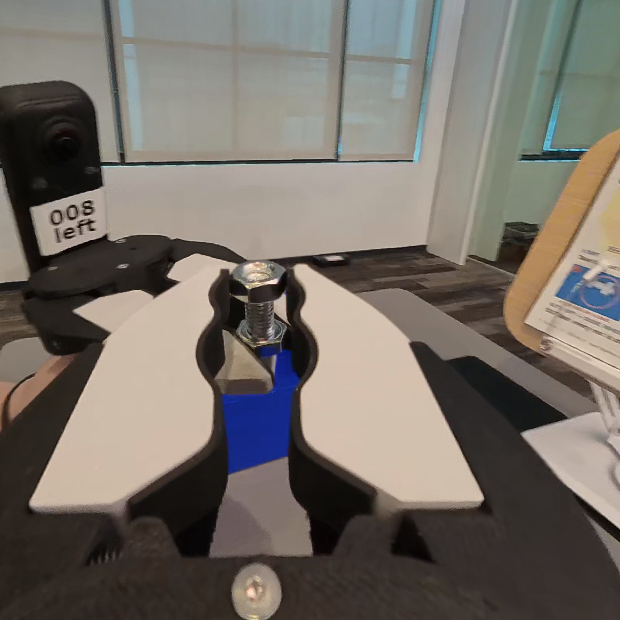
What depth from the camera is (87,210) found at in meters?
0.213

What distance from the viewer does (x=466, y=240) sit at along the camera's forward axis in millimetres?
3483

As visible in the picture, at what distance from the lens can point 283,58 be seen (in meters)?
2.799

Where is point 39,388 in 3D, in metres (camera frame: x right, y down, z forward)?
(-0.172, 0.049, 0.256)

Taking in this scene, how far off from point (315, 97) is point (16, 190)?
3172 millimetres

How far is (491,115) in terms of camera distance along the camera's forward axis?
3103 mm

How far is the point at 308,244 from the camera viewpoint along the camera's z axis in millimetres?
3348

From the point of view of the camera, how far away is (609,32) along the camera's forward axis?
12.800ft

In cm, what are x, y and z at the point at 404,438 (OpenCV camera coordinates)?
(1.6, 2.2, 7.7)

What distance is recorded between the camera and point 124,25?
7.611ft

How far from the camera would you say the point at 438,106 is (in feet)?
11.041

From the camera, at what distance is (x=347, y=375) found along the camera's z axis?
0.089 meters

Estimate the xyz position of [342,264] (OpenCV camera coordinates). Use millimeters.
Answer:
(230, -374, 3385)
